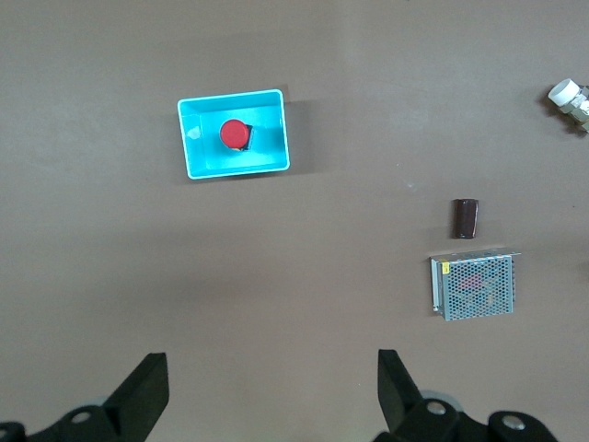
Input: Tell me the distance from the viewpoint to the red button. In centimetres, please. A rough figure will do. Not visible? Then just say "skip".
Output: 49
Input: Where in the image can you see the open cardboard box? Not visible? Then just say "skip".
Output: skip
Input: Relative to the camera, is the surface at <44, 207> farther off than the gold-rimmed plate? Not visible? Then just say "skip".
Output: skip
